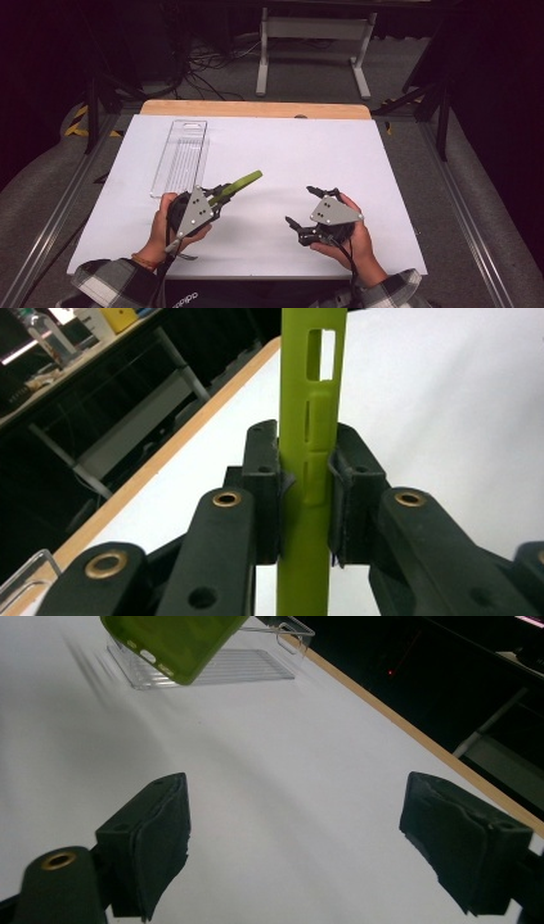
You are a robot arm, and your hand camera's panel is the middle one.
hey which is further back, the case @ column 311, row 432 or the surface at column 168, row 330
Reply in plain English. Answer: Looking at the case @ column 311, row 432 and the surface at column 168, row 330, the one further back is the surface at column 168, row 330.
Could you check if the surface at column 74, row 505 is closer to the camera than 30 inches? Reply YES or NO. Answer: NO.
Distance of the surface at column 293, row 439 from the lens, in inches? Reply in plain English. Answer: Along the camera's viewing axis, the surface at column 293, row 439 is 3.7 inches out.
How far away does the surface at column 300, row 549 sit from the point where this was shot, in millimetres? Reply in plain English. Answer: The z-distance from the camera to the surface at column 300, row 549 is 101 millimetres.
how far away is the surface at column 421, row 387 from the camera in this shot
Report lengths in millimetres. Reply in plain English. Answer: The camera sees the surface at column 421, row 387 at a depth of 335 millimetres.
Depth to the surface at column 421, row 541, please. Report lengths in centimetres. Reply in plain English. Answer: The camera is separated from the surface at column 421, row 541 by 6.2 centimetres.
